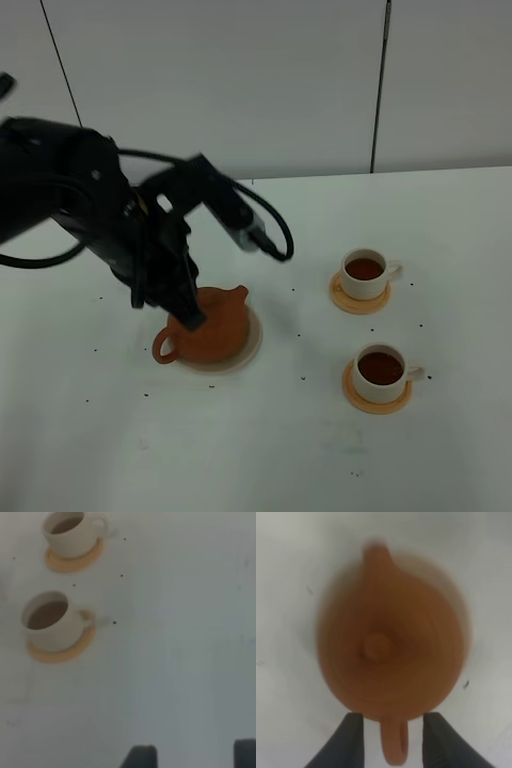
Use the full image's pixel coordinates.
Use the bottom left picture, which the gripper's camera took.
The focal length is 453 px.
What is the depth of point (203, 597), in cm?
50.0
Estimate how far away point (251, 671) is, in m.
0.43
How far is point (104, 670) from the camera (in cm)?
46.0
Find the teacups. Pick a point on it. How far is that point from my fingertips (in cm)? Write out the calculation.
Where the fingertips would meet: pixel (189, 765), depth ≈ 12.0 cm
Teacups: pixel (50, 620), depth ≈ 49.7 cm
Ahead = object depth - fingertip depth = 49.7 - 12.0 = 37.7 cm
Right of the fingertips ≈ -13.7 cm
Down from the fingertips ≈ -6.1 cm
Total distance = sqrt(ahead^2 + right^2 + down^2) = sqrt(37.7^2 + (-13.7)^2 + (-6.1)^2) = 40.6 cm
